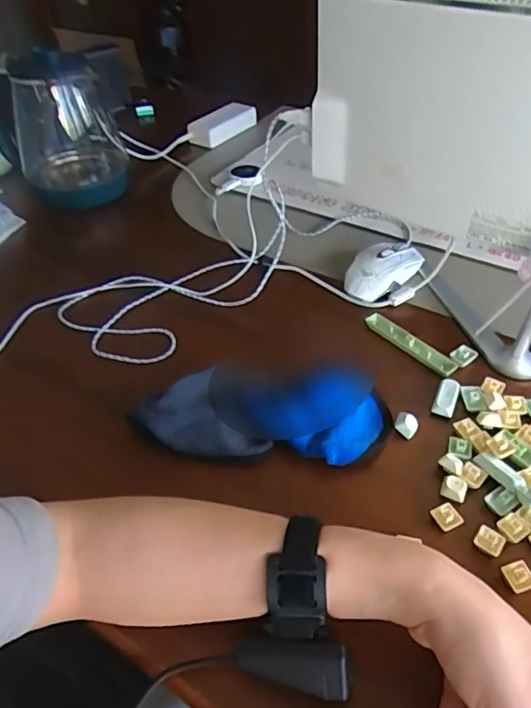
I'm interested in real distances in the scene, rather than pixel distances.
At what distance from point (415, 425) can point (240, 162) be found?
60.4 centimetres

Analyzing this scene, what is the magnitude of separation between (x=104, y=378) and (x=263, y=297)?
0.655 feet

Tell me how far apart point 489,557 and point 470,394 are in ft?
0.519

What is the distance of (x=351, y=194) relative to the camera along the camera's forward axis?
0.609 meters

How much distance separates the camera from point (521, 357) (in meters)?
0.506

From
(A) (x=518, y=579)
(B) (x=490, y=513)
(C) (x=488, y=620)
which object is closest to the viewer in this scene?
(C) (x=488, y=620)

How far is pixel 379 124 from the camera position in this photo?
0.530 m

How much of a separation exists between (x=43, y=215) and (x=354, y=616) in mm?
707

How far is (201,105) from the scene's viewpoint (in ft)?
3.349

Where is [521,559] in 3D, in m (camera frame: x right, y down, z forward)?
(0.187, 0.150, 0.376)

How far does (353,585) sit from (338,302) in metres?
0.371

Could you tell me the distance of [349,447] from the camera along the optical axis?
17.27 inches

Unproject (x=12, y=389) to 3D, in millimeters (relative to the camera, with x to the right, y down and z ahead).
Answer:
(-258, 36, 526)

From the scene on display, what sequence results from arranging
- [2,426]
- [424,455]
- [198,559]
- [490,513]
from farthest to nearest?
[2,426] → [424,455] → [490,513] → [198,559]

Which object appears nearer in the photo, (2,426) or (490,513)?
(490,513)

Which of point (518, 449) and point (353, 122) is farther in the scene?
point (353, 122)

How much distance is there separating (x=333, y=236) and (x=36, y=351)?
0.411 m

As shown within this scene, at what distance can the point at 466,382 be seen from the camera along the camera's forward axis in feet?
1.689

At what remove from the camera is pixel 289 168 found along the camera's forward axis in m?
0.881

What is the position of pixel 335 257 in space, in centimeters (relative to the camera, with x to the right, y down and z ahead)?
(9.4, -13.0, 69.1)

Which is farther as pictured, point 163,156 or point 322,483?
point 163,156

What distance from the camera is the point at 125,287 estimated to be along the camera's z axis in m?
0.632

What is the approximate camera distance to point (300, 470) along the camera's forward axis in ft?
1.474
